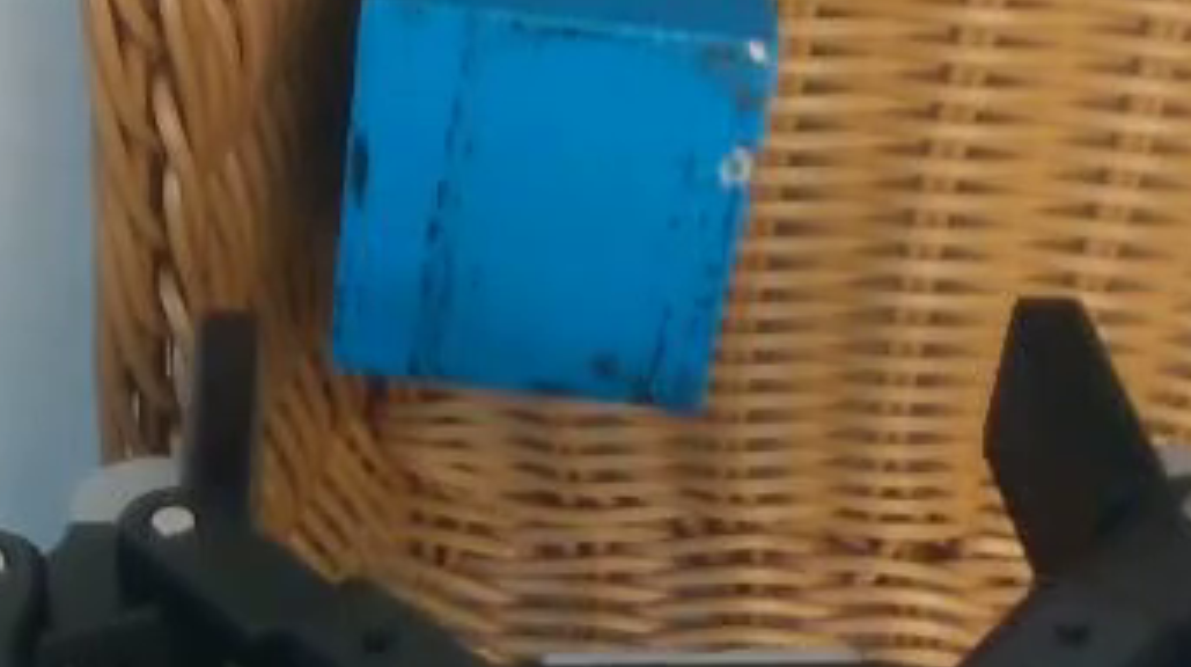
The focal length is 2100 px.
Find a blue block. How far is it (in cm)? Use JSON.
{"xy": [567, 50], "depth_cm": 24.4}
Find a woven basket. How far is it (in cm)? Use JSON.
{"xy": [1116, 8], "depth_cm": 29.5}
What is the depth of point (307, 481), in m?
0.331
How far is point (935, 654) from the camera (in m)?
0.346
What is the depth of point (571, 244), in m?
0.259
